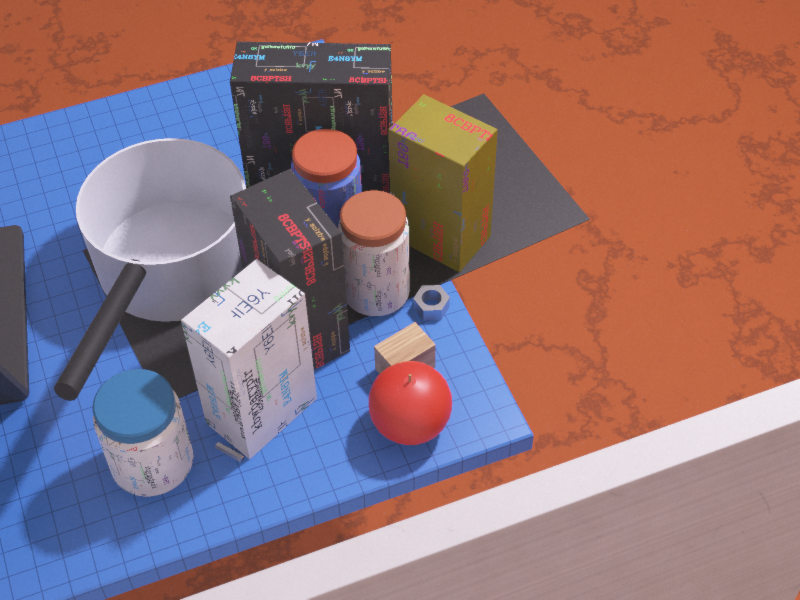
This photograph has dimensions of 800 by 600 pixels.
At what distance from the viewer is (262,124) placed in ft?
4.181

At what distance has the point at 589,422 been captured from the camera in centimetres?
206.5

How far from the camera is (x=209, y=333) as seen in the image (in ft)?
3.577

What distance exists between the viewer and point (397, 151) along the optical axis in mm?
1261

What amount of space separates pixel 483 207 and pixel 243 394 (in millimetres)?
339

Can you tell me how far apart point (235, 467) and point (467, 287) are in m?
1.085

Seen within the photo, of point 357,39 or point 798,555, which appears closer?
point 798,555

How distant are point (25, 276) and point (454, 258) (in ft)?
1.481

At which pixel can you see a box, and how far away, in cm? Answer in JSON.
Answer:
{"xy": [252, 357], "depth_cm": 110.6}

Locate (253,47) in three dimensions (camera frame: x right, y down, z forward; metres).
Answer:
(-0.144, -0.248, 1.260)

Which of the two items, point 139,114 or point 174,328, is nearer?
point 174,328

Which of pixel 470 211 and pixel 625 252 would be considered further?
pixel 625 252

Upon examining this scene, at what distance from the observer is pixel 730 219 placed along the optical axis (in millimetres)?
2326

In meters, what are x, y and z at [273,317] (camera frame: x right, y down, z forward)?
(-0.109, 0.015, 1.100)

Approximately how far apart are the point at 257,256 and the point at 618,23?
5.517ft

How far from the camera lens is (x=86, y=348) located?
1.144 metres

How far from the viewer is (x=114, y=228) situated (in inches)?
54.22

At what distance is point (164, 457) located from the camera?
3.738ft
